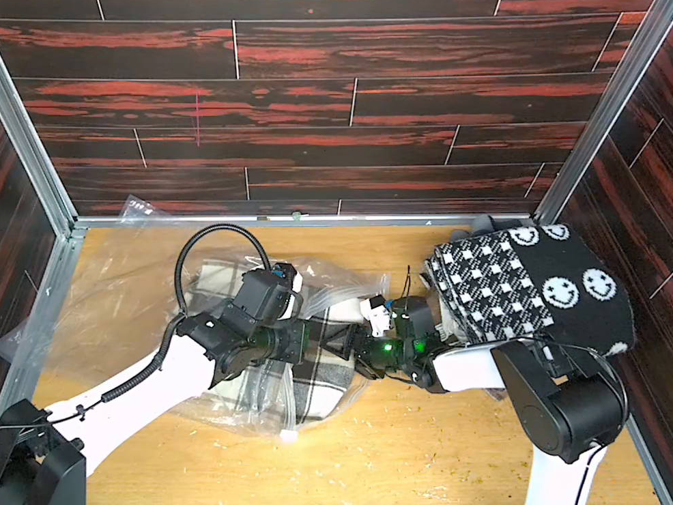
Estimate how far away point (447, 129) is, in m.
1.053
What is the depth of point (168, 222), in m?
1.216
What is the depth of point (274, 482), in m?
0.854
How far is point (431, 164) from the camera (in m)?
1.116
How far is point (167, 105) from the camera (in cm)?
99.6
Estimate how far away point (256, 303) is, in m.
0.633
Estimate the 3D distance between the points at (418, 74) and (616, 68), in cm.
37.6
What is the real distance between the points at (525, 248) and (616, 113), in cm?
33.4
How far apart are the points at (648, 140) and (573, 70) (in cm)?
18.6
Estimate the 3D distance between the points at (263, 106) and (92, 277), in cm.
53.9
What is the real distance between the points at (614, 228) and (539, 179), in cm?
20.8
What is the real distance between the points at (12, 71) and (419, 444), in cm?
102.7
